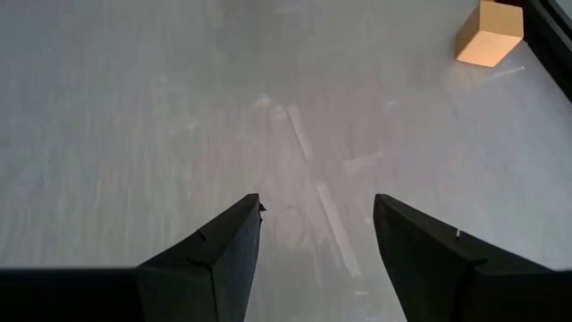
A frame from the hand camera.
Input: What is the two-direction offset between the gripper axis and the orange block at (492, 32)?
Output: right by 136 millimetres, up by 69 millimetres
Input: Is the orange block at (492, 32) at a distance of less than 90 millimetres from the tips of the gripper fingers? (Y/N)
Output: N
